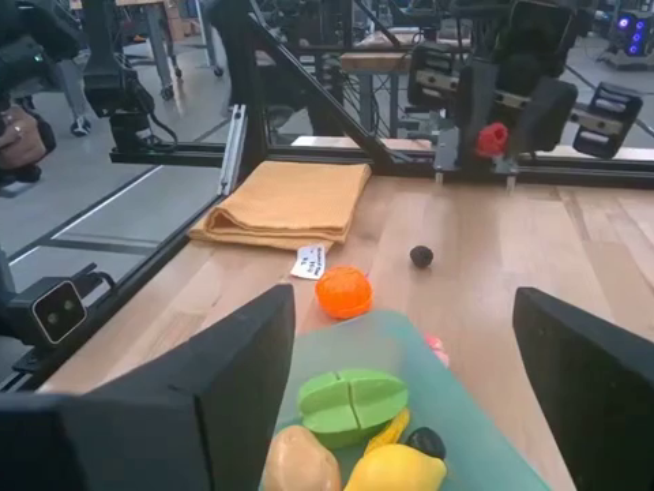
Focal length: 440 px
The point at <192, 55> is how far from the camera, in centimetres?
501.0 centimetres.
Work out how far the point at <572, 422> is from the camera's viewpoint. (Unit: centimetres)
7.9 centimetres.
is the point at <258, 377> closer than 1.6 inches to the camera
No.
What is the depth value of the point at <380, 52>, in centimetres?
178.8 centimetres.
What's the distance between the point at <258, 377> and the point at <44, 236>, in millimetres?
2616 millimetres.
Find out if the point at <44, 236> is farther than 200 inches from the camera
No.
